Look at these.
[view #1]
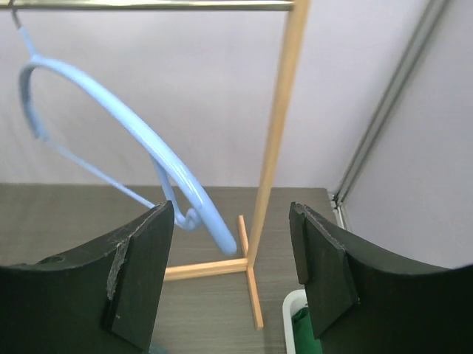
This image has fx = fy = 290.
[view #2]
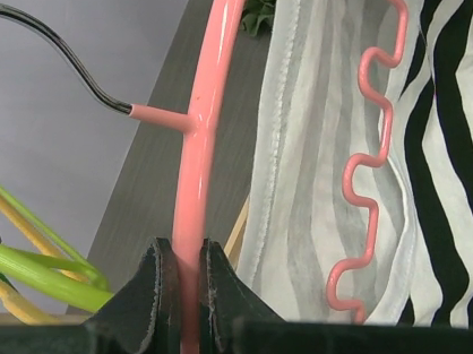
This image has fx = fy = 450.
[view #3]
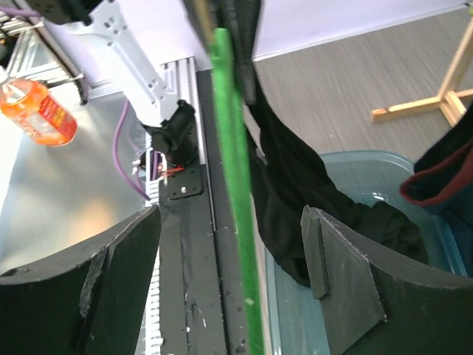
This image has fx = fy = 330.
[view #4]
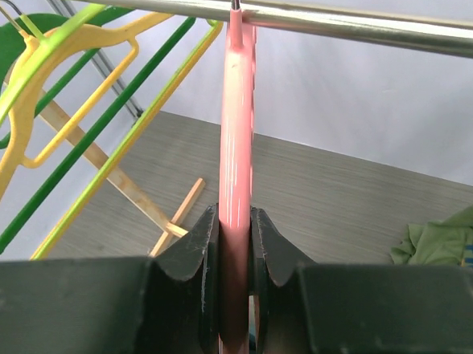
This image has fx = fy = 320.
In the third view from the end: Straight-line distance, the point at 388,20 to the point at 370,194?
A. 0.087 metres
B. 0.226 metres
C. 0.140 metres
A
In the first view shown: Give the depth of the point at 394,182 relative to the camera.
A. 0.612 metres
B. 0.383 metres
A
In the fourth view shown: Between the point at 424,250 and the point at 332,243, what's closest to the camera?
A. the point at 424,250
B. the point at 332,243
A
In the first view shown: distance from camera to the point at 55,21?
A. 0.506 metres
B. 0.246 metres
A
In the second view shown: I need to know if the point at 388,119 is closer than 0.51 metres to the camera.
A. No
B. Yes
B
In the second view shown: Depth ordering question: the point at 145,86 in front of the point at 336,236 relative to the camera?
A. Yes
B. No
B
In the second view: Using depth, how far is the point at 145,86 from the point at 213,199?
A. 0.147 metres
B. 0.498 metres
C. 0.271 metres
C
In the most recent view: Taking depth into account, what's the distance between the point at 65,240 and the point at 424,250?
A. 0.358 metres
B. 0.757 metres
B
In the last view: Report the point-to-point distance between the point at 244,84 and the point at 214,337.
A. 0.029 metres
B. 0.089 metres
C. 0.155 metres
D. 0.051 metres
B
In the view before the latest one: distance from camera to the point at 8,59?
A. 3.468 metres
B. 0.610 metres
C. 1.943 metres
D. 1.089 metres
D
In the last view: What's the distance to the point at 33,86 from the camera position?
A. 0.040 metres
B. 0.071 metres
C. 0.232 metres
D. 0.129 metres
C
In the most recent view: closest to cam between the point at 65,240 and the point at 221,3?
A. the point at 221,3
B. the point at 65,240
A
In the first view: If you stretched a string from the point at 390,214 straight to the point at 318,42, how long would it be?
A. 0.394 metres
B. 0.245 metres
A
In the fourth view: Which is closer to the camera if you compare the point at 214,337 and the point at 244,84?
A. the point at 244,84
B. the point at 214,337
B
